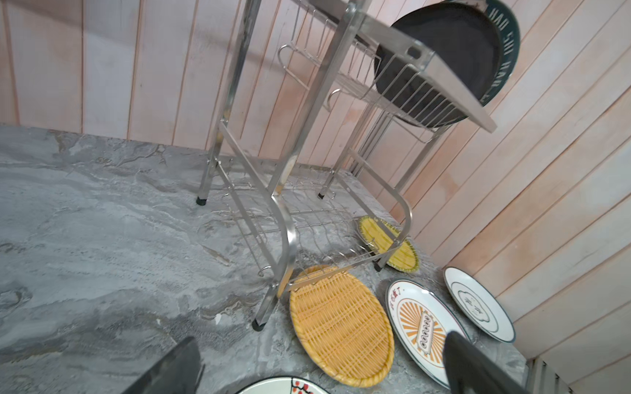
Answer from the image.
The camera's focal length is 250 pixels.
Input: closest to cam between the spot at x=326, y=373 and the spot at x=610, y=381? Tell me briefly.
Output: the spot at x=326, y=373
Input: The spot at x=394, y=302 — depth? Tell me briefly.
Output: I'd say 465mm.
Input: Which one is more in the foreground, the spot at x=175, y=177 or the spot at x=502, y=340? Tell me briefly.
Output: Looks like the spot at x=175, y=177.
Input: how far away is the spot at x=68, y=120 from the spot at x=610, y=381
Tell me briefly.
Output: It comes to 1181mm.
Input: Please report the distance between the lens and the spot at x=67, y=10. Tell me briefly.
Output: It's about 368mm away.
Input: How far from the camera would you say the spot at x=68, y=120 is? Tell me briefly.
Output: 430mm, roughly.
